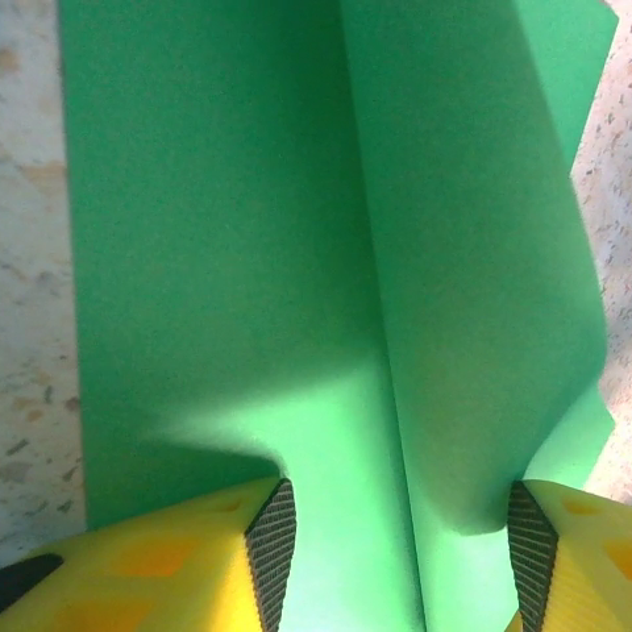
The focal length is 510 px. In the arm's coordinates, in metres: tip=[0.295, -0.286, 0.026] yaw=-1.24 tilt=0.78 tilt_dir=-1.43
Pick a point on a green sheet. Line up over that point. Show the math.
Green sheet: pixel (266, 183)
Spot straight below the gripper: (347, 455)
Offset right in the picture ≈ -0.008 m
Offset up in the picture ≈ 0.058 m
Picture right, in the arm's axes = (cos(yaw), sin(yaw)) = (cos(-1.24), sin(-1.24)) = (0.325, -0.946)
Picture up, in the arm's axes = (-sin(yaw), cos(yaw)) = (0.946, 0.325)
Move = offset right · picture right + offset up · picture up = -0.008 · (0.325, -0.946) + 0.058 · (0.946, 0.325) = (0.052, 0.026) m
Goal = tip + move = (0.295, -0.286) + (0.052, 0.026) = (0.347, -0.260) m
Distance to move = √(0.052² + 0.026²) = 0.058 m
Lined up already (within 0.02 m)? 0.058 ≥ 0.02, so no
